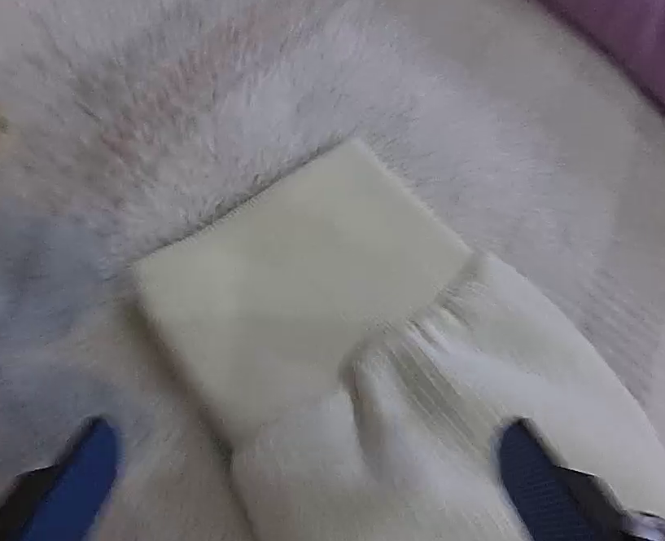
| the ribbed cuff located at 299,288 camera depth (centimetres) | 16.3 |
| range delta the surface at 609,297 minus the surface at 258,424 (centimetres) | 5.8 |
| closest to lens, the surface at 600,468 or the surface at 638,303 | surface at 600,468 |
